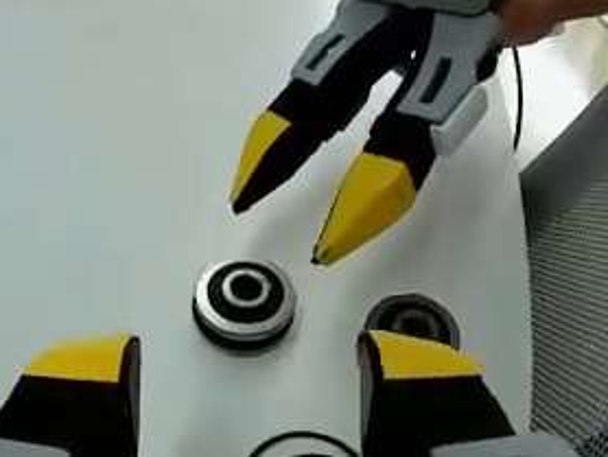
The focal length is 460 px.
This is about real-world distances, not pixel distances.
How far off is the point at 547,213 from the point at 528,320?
0.09 metres

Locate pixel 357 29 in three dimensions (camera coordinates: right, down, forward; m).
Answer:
(0.029, -0.101, 0.221)

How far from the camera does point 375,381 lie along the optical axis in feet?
0.31

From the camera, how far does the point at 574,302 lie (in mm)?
216

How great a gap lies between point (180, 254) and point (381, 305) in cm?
9.8

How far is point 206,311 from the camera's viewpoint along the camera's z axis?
18.1cm

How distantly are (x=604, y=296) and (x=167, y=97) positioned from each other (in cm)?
31.0

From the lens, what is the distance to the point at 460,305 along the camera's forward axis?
0.22 m

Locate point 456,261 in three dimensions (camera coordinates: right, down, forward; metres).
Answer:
(0.081, 0.020, 0.239)

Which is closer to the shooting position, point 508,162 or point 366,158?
point 366,158

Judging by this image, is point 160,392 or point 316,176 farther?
point 316,176

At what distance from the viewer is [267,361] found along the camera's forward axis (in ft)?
0.62

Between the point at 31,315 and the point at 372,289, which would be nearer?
the point at 31,315

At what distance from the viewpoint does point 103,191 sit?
0.798 feet

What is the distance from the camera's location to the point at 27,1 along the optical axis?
436mm

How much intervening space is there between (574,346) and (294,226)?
161 mm

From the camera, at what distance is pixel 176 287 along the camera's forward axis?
20.9 cm

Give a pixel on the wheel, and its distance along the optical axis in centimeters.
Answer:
(241, 302), 18.4 centimeters
